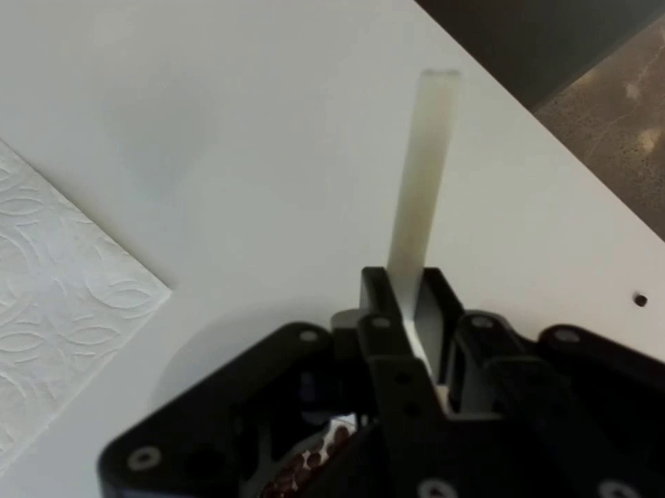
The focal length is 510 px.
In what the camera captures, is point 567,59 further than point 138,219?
Yes

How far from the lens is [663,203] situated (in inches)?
58.13

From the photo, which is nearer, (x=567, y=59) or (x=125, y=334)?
(x=125, y=334)

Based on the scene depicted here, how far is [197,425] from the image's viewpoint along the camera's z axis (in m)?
0.090

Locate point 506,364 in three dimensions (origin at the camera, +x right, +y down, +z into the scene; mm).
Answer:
(35, 23, 104)

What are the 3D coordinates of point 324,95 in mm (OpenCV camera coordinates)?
(-6, -102, 338)

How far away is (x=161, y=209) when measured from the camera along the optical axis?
0.292 metres

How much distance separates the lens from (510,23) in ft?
1.928

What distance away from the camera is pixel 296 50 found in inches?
13.25

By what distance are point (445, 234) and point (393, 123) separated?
0.085 m

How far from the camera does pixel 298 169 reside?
0.325 metres

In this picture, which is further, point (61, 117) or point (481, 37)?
point (481, 37)

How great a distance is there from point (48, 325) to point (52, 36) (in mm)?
167

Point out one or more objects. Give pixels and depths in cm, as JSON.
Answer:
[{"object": "white spoon", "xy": [425, 170], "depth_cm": 14.9}]

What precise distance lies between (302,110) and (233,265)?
0.367 ft

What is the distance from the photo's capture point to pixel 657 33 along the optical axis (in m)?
1.566

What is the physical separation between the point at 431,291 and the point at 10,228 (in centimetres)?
23.2

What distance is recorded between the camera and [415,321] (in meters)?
0.170
